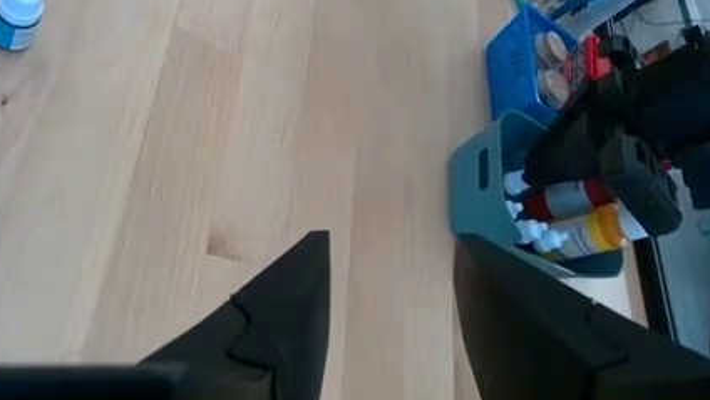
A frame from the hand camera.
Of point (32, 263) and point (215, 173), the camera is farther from point (215, 173).
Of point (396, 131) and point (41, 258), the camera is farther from point (396, 131).
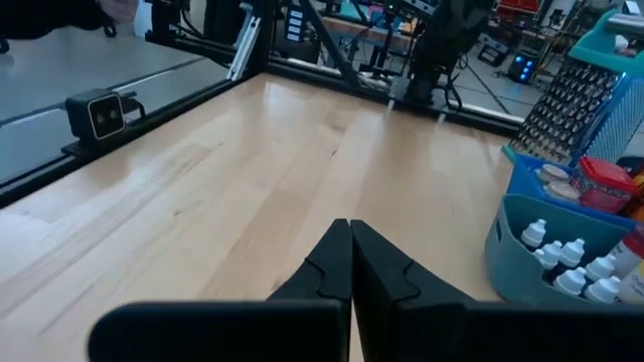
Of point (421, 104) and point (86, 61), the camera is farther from point (86, 61).
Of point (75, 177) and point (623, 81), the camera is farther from point (623, 81).
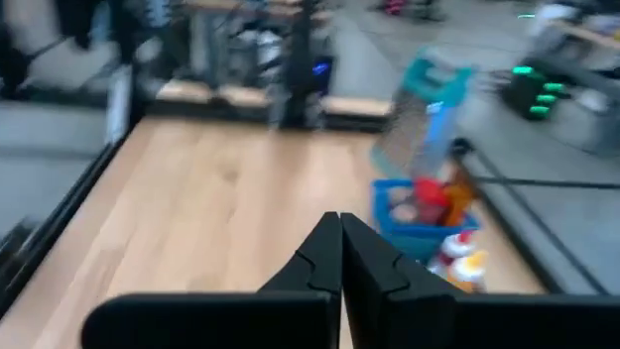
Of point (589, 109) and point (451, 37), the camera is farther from point (451, 37).
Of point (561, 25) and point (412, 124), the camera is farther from point (561, 25).
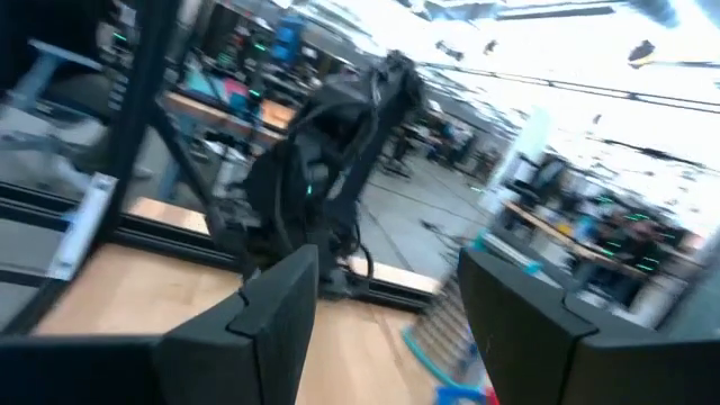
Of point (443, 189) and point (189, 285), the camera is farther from point (443, 189).
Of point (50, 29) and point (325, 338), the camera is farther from point (50, 29).
